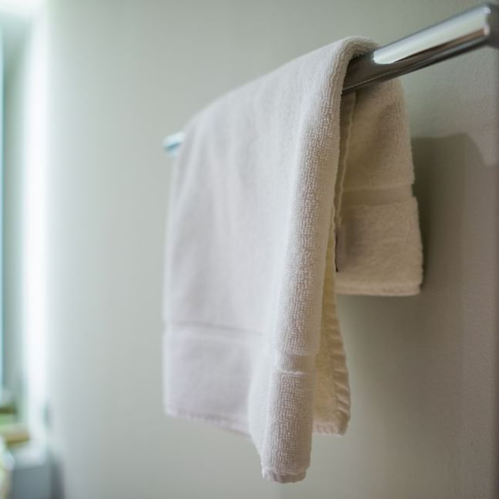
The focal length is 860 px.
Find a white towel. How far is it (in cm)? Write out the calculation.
Location: (283, 250)
Opposite edges: (265, 474), (332, 44)
Size in pixels = sqrt((332 - 265)**2 + (474 - 44)**2) = 435 px
Physical size ~ 43.0 cm
Distance from the camera = focal length * physical size / size in pixels = 860 * 43.0 / 435 = 85.0 cm
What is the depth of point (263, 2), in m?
1.037
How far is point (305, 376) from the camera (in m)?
0.793
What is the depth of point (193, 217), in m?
0.979
